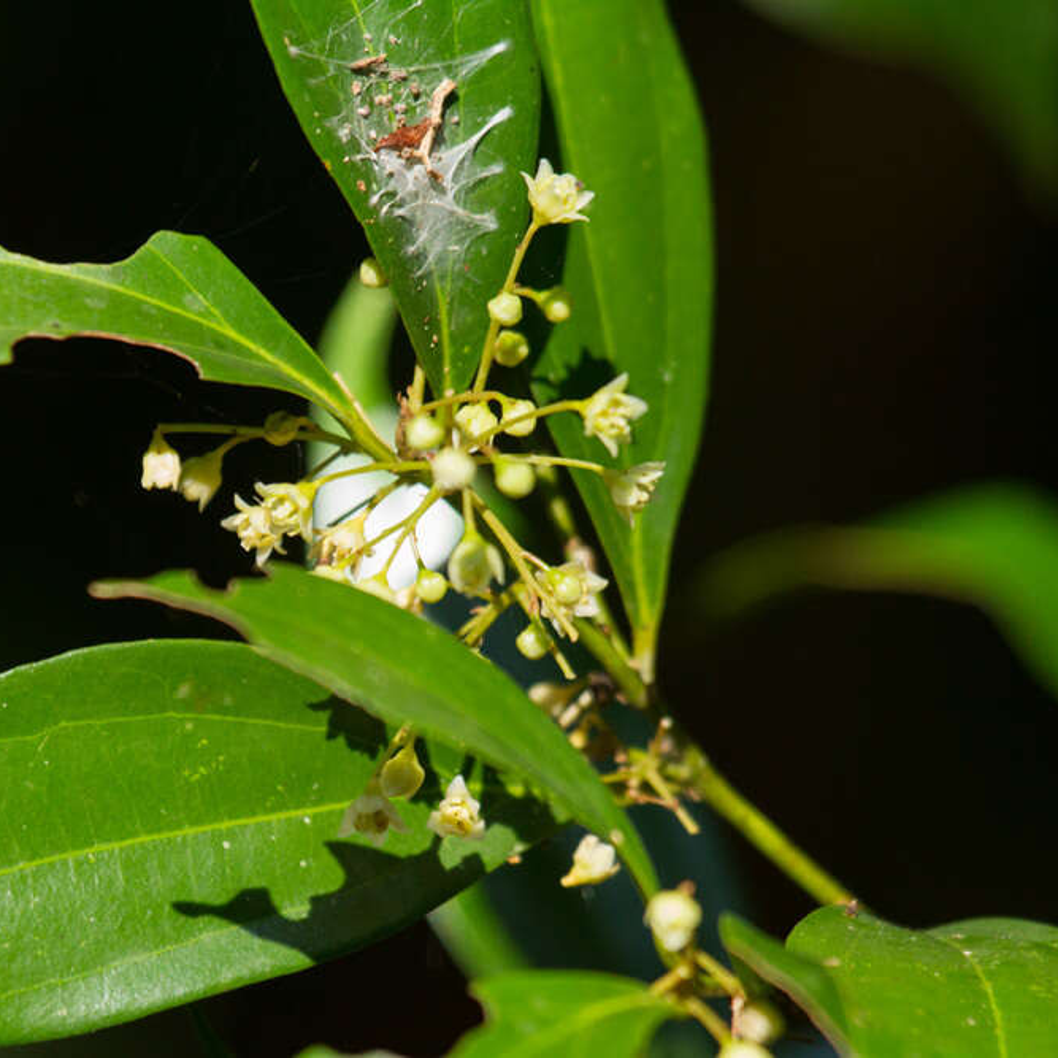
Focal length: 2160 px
width (the plant stem at pixel (757, 828)) = 0.3 cm
far object the green leaf at pixel (61, 303) vs the plant stem at pixel (757, 828) = the plant stem
